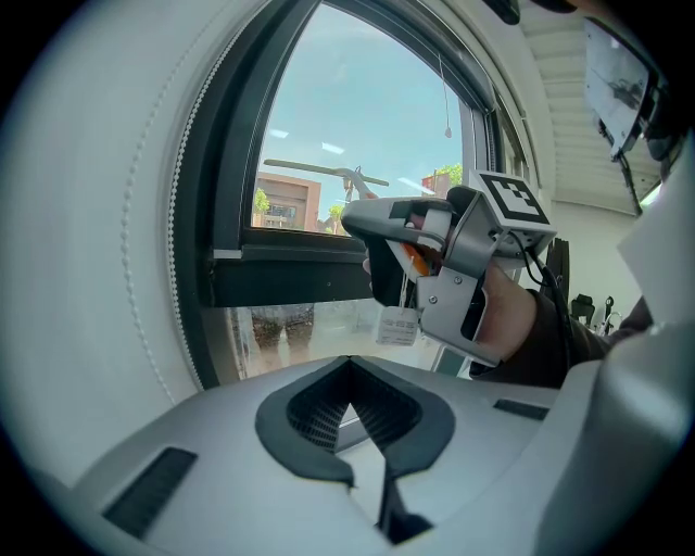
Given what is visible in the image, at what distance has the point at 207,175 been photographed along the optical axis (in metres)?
0.125

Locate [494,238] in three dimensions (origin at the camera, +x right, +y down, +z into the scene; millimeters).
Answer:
(97, -26, 85)

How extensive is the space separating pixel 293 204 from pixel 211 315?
0.216m

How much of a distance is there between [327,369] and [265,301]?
0.162 meters

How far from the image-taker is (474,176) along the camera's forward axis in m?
0.103

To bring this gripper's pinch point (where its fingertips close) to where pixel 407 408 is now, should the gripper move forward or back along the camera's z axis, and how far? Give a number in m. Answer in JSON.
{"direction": "back", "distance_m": 0.051}

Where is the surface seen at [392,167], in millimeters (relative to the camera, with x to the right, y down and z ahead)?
(111, -267, 344)

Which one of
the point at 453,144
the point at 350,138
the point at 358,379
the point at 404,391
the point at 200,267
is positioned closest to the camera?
the point at 404,391

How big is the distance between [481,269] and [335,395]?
0.122 m

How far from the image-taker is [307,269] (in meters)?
0.230

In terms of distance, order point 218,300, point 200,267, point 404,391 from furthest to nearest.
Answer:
point 218,300 → point 200,267 → point 404,391

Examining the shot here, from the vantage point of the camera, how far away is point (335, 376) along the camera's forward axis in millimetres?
88

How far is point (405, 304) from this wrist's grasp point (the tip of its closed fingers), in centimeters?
7.2

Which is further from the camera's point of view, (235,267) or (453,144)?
(453,144)

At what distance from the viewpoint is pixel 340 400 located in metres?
0.093

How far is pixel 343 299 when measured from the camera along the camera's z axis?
275mm

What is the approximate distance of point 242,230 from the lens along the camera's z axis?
0.595ft

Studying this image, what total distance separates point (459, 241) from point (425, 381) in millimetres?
86

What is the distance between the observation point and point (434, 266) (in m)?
0.139

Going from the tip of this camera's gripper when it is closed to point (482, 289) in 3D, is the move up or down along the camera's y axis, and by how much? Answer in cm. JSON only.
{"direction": "up", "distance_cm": 4.6}

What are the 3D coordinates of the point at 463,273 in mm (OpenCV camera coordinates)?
(80, -4, 99)

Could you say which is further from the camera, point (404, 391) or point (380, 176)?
point (380, 176)

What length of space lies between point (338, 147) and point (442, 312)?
1.109 feet

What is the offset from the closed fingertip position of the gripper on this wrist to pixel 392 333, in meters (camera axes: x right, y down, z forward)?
(0.036, -0.001, 0.038)

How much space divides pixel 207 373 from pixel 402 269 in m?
0.260

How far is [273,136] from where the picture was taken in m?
0.212
